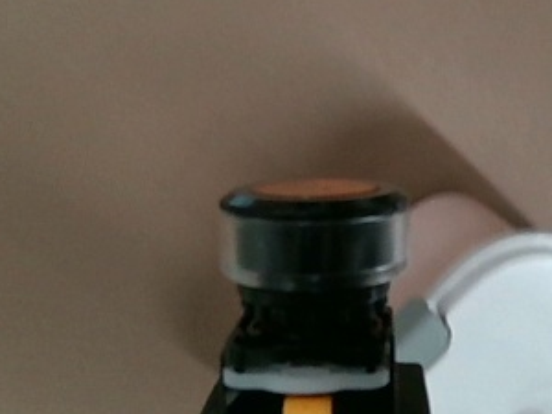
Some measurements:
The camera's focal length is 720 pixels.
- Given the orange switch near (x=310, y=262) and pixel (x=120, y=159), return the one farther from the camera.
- It's pixel (x=120, y=159).
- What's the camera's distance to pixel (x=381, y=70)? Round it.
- Pixel (x=381, y=70) sits about 0.51 m away.
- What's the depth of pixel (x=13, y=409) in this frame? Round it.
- Maybe 0.57 m.
